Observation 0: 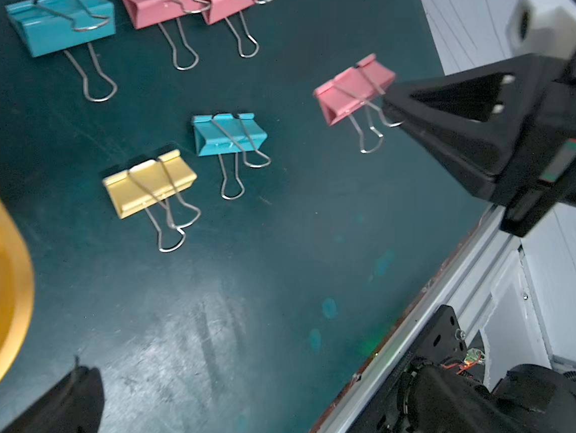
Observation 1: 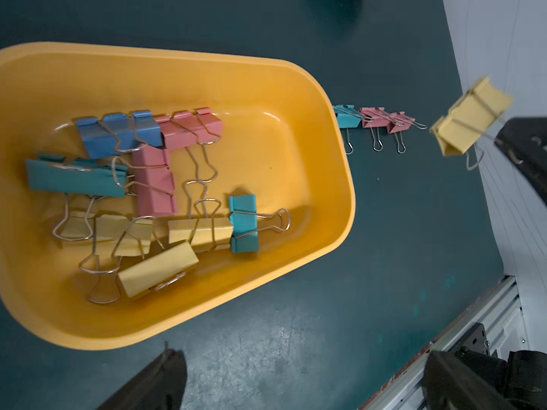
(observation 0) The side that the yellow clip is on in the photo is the left.
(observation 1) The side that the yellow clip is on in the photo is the right.
